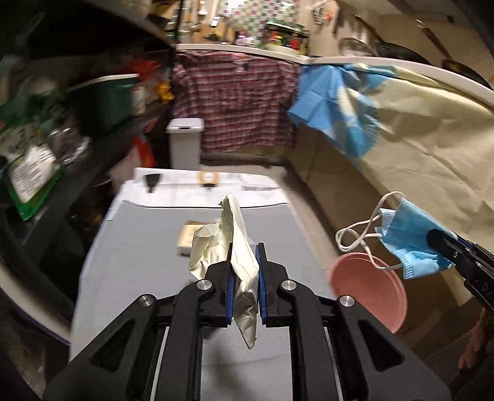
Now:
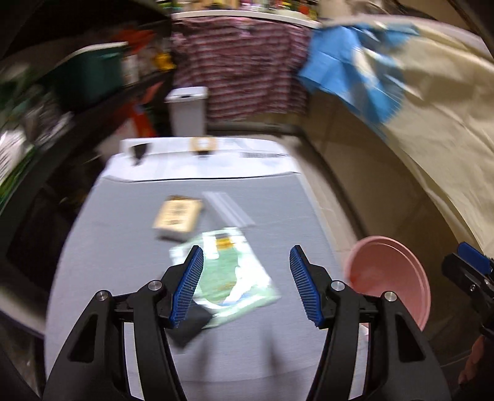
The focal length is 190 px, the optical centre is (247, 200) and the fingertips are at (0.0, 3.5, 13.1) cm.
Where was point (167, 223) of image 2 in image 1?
[188, 243]
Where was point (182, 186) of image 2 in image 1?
[194, 213]
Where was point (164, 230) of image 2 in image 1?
[185, 248]
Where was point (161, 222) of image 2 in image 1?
[183, 241]
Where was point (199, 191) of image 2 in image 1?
[210, 218]
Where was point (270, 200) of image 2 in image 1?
[267, 226]
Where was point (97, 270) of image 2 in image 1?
[123, 282]
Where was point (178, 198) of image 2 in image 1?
[194, 223]
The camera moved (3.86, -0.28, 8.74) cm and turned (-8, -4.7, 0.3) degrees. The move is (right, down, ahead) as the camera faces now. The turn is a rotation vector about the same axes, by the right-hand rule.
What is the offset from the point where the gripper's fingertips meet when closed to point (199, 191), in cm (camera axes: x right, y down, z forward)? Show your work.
Same point in image 1: (210, 218)
Lens distortion: small
Corrected for the turn = (210, 218) rotated by (8, 4.7, -0.3) degrees = (226, 191)
Disparity in x = 226 - 199 = 27 px
Pixels from centre = 226 - 247 = -21 px
Depth = (focal length * move right - pixels from centre * move ahead) / disparity = (190 * 3.86 - (-21) * 8.74) / 27 = (733.4 - (-183.54)) / 27 = 916.94 / 27 = 34.0 cm
Right of the camera = (x - centre x) * depth / focal length = (199 - 247) * 34.0 / 190 = -8.6 cm
Down from the camera = (y - centre y) * depth / focal length = (191 - 200) * 34.0 / 190 = -1.6 cm
From the fingertips = (right, down, depth) - fingertips = (-8.6, -1.6, 34.0) - (0.0, 3.5, 13.1) = (-8.6, -5.1, 20.9) cm
Is that point where the fingertips would close? no
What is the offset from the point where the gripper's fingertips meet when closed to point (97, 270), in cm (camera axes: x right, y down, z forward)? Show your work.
Same point in image 1: (123, 282)
Lens distortion: too large to triangulate
Depth ~ 20.4 cm
Right of the camera ~ -22.5 cm
Down from the camera ~ 10.6 cm
From the fingertips = (right, down, depth) - fingertips = (-22.5, 10.6, 20.4) - (0.0, 3.5, 13.1) = (-22.5, 7.1, 7.3) cm
Is that point where the fingertips would close? no
